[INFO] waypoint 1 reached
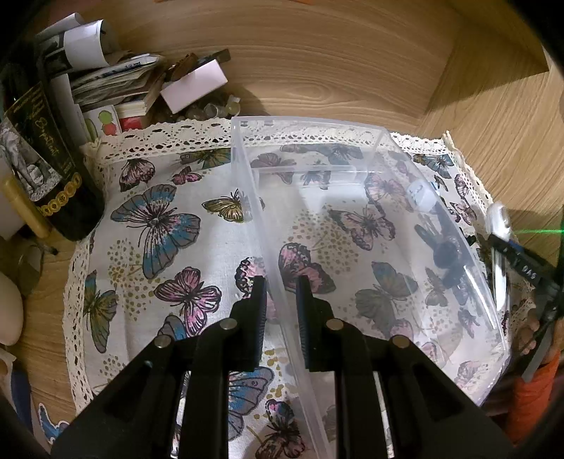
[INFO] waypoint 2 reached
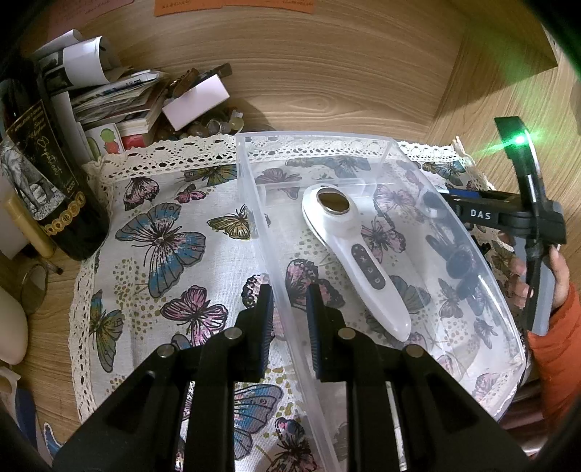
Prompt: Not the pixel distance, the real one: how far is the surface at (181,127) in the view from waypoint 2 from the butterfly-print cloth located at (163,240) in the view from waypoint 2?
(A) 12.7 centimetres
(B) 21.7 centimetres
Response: (A) 12.7 centimetres

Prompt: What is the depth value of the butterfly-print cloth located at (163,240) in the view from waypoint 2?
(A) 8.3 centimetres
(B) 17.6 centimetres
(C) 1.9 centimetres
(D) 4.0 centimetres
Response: (B) 17.6 centimetres

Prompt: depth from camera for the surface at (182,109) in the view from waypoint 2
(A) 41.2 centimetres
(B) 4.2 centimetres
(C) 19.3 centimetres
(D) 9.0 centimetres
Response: (C) 19.3 centimetres

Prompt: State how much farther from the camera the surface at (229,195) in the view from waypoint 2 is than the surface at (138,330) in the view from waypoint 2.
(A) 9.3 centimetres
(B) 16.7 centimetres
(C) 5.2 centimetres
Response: (A) 9.3 centimetres

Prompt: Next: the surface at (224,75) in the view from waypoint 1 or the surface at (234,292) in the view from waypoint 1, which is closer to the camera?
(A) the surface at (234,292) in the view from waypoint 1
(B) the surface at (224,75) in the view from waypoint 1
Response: (A) the surface at (234,292) in the view from waypoint 1

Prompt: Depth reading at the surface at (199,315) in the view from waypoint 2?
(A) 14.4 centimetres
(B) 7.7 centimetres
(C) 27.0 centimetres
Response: (A) 14.4 centimetres

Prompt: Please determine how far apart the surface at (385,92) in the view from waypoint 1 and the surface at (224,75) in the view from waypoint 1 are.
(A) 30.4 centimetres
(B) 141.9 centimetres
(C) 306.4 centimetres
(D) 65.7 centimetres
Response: (A) 30.4 centimetres

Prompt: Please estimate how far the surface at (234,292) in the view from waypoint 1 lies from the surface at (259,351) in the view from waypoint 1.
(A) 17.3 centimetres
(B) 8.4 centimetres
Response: (B) 8.4 centimetres

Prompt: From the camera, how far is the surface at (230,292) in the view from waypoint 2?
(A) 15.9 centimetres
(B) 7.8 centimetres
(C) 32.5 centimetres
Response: (A) 15.9 centimetres

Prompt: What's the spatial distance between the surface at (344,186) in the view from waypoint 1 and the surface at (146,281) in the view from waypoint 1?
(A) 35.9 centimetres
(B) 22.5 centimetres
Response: (B) 22.5 centimetres

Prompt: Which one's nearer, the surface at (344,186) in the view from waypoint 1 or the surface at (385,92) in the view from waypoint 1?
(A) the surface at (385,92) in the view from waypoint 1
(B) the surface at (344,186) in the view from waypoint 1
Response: (B) the surface at (344,186) in the view from waypoint 1

